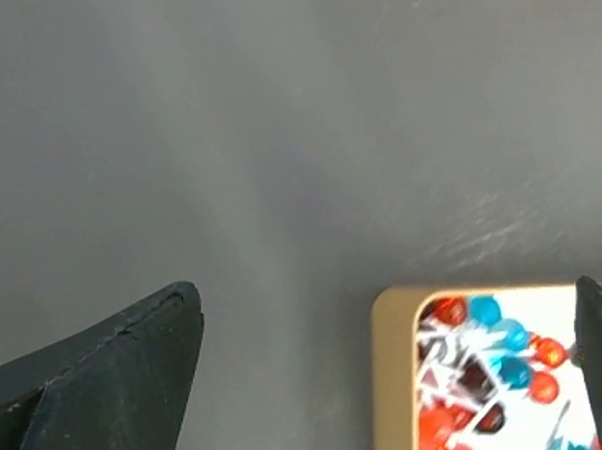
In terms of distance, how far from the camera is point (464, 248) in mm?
268

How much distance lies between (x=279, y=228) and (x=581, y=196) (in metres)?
0.14

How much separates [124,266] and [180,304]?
113 mm

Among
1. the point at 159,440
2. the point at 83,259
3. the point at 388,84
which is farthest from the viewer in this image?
the point at 388,84

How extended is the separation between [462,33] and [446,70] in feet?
0.06

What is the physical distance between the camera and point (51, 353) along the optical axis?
0.11 m

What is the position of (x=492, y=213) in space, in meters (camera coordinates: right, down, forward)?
(0.083, -0.005, 0.271)

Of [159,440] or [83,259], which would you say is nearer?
[159,440]

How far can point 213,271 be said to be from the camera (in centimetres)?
25.2

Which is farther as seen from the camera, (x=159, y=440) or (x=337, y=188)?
(x=337, y=188)

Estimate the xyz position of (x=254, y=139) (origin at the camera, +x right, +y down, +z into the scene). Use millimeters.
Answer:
(-18, -34, 256)

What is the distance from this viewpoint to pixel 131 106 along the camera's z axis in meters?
0.25

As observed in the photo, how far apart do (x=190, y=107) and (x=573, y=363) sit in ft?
0.64

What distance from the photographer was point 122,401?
4.38 inches

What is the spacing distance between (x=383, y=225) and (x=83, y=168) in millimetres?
116

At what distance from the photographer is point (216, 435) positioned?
0.817ft

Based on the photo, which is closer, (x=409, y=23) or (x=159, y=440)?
(x=159, y=440)

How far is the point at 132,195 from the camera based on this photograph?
248mm

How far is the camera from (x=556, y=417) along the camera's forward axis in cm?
26.9

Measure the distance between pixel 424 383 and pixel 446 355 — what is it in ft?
0.04

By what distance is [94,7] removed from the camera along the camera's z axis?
0.25 meters

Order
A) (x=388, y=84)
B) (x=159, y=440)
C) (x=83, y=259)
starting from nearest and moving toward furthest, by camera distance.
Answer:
(x=159, y=440) < (x=83, y=259) < (x=388, y=84)

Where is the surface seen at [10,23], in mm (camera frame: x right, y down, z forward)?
(-104, -73, 244)
